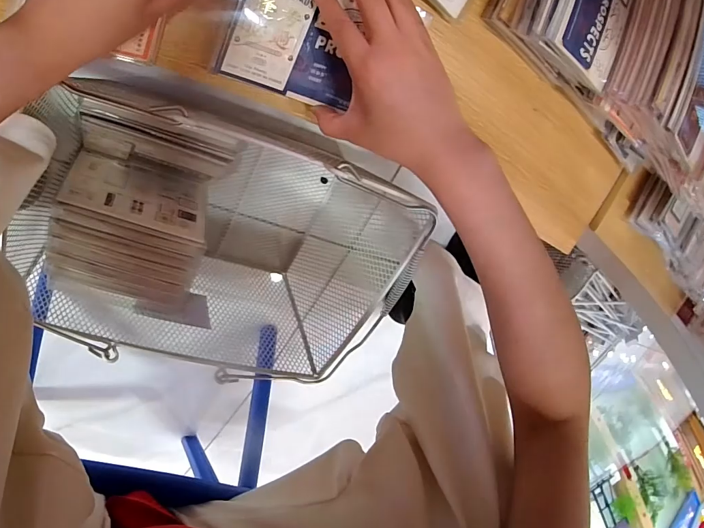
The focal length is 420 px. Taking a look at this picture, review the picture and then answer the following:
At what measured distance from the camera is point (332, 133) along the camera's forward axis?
0.287 m

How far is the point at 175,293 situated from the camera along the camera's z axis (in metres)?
0.390

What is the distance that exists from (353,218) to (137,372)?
0.414 meters

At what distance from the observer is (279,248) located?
52.3cm

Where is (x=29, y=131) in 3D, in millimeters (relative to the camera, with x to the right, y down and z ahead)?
(-210, -89, 208)

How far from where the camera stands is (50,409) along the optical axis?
0.585 m

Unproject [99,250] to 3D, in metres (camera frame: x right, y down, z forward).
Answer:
(-0.232, -0.011, 0.339)

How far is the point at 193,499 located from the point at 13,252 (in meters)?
0.320

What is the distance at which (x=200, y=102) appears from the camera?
373 millimetres

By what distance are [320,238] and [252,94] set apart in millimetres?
259

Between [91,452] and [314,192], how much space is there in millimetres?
720

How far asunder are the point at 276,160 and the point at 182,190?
4.48 inches

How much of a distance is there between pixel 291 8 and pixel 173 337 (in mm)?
473

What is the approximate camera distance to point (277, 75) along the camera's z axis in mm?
278

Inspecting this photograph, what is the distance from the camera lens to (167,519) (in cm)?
30.6

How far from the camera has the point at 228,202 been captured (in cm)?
46.8

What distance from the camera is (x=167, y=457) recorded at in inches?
30.39

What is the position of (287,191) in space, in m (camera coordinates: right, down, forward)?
(-0.075, -0.085, 0.486)
